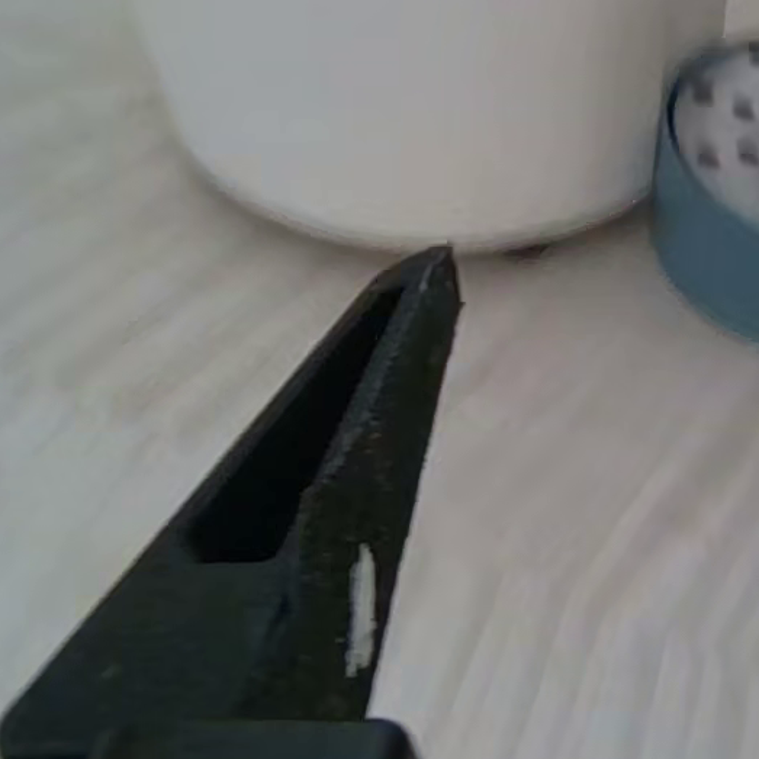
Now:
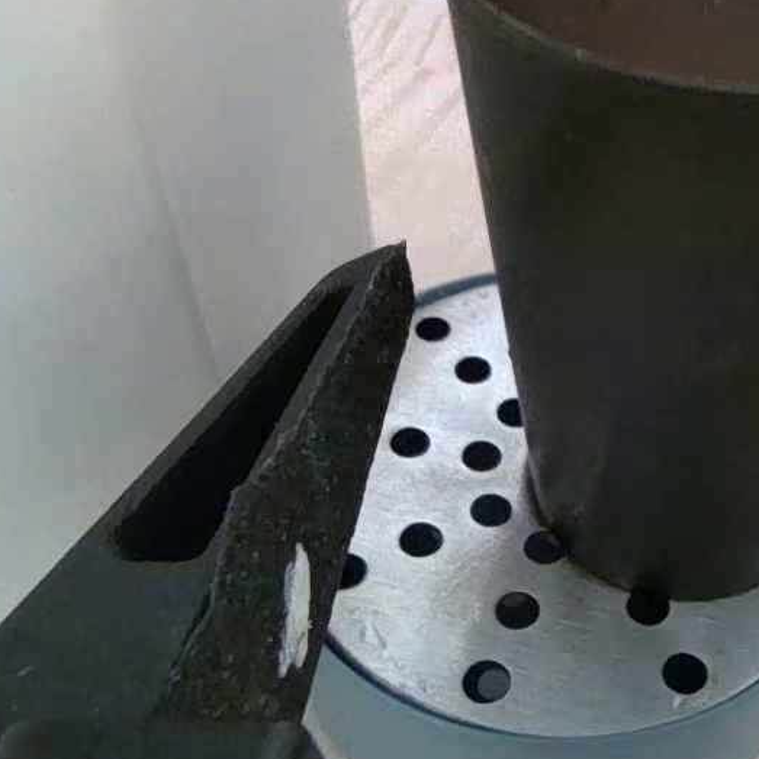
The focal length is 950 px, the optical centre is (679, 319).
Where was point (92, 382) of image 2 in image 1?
[624, 9]
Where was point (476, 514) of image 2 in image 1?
out of view
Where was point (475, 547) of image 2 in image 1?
out of view
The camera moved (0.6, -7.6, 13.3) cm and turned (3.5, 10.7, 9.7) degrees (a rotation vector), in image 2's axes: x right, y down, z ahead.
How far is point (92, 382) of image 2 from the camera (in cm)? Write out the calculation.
In image 1: (624, 9)
Lens distortion: small
Without the rotation = (624, 9) rotated by (-3.5, -10.7, -9.7) degrees = (397, 92)
Parallax in x = 397 − 92 = 305 px
Pixels from centre = 397 − 679 = -282 px
Depth = (focal length × move right − pixels from centre × move ahead) / parallax = (950 × 0.6 − (-282) × 13.3) / 305 = (570 − (-3750.6)) / 305 = 4320.6 / 305 = 14.2 cm
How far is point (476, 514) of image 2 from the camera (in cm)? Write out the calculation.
In image 1: out of view, so can't triangulate
Depth by eye ≈ 19.3 cm
